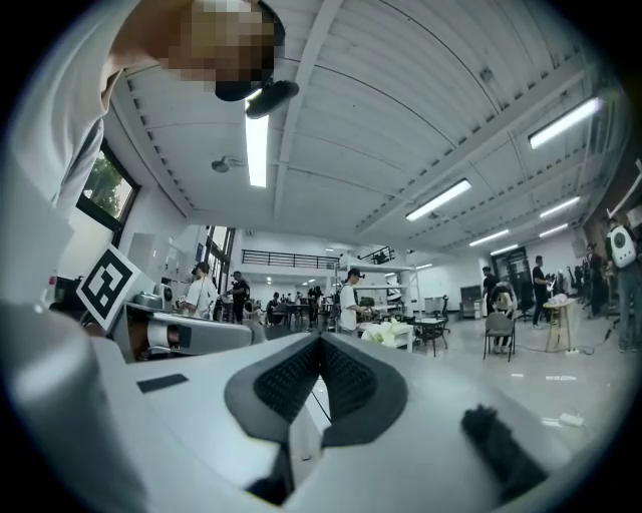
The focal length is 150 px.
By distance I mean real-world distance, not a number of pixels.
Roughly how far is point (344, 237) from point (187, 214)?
3551 mm

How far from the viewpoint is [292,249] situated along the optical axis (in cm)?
533.0

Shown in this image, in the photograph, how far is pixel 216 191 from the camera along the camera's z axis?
7.087ft

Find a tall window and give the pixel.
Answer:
(105, 185)

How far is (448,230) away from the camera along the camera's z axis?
3.531 m

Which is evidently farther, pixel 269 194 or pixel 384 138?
pixel 269 194

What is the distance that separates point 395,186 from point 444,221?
2.197 meters

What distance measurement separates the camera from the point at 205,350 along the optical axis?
104mm

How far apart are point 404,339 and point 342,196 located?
3450mm

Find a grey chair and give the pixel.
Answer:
(499, 332)

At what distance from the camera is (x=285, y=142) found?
131.1 centimetres

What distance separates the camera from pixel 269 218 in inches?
119.02

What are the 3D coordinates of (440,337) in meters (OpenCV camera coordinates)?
(3.169, 2.172, 3.223)

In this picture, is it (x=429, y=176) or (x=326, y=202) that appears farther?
(x=326, y=202)

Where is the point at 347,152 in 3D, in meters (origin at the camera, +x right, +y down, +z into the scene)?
(0.292, -1.339, 1.680)

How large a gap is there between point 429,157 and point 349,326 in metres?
2.629

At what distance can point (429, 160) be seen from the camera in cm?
164.4

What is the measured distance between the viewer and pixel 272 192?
2370mm

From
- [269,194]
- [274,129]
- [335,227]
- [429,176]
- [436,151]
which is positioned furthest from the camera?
[335,227]
